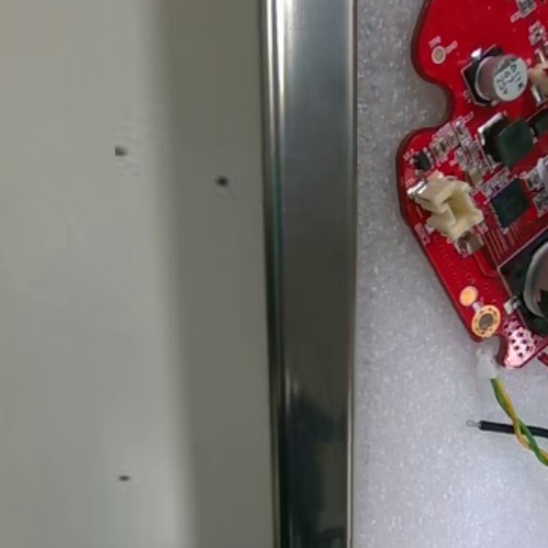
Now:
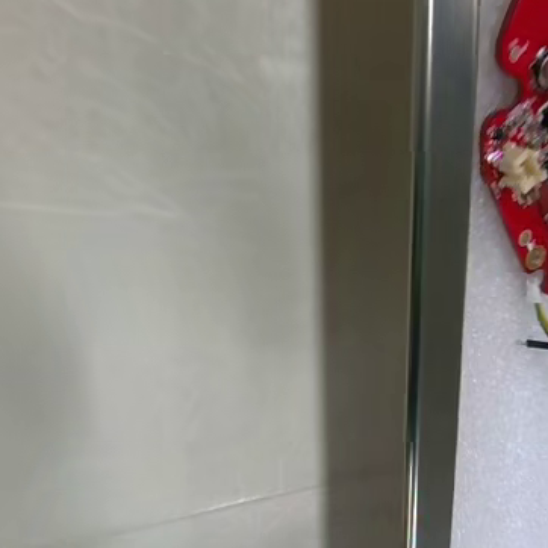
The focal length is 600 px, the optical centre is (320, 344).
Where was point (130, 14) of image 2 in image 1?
out of view
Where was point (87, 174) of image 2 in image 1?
out of view
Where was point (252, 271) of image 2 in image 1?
out of view
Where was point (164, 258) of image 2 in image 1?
out of view
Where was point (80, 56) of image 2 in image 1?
out of view
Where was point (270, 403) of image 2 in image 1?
out of view
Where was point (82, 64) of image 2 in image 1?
out of view
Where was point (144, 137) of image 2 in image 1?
out of view
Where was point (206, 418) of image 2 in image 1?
out of view
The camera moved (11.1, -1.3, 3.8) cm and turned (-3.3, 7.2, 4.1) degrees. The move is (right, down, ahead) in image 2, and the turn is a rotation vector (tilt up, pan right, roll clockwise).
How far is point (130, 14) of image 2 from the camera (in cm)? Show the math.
In image 1: out of view, so can't triangulate
Estimated depth ≈ 10.2 cm
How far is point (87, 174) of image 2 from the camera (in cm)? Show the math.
In image 1: out of view, so can't triangulate
Estimated depth ≈ 10.7 cm
